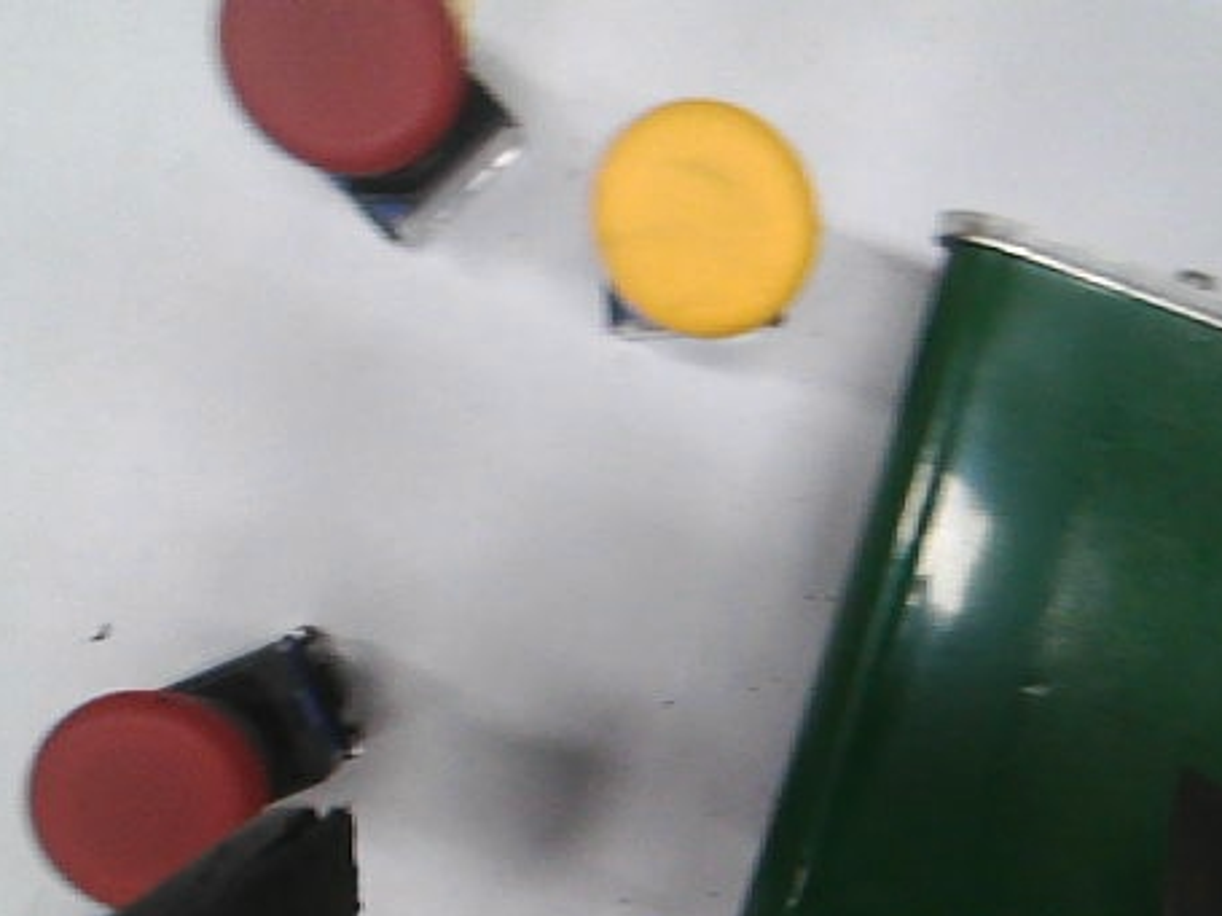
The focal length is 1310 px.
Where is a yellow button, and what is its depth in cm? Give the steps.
Location: (702, 194)
Opposite edges: (706, 100), (706, 337)
Apparent span = 337 - 100 = 237 px
Actual span ≈ 3.8 cm
Distance = focal length * actual span / apparent span = 1310 * 3.8 / 237 = 21.0 cm
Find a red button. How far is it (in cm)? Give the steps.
Location: (149, 777)
Opposite edges: (43, 850), (229, 717)
Apparent span = sqrt((229 - 43)^2 + (850 - 717)^2) = 229 px
Actual span ≈ 3.7 cm
Distance = focal length * actual span / apparent span = 1310 * 3.7 / 229 = 21.2 cm
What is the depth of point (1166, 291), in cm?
22.8
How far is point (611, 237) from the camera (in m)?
0.22
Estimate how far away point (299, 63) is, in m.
0.21
